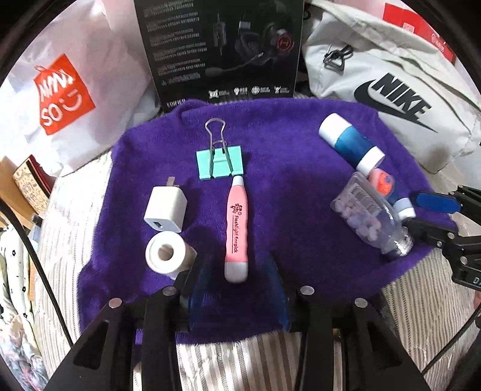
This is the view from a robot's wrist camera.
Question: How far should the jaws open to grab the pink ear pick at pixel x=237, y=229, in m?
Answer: ~0.015 meters.

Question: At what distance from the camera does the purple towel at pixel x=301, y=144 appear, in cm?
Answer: ~18.9 centimeters.

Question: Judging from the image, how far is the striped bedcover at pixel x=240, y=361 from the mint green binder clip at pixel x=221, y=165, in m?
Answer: ~0.165 meters.

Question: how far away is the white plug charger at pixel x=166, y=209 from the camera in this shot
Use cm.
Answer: ~12.8 centimeters.

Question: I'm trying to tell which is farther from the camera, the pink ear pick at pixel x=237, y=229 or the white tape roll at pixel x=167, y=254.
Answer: The pink ear pick.

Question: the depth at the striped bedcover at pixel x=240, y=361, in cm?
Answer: ~10.1 centimeters.

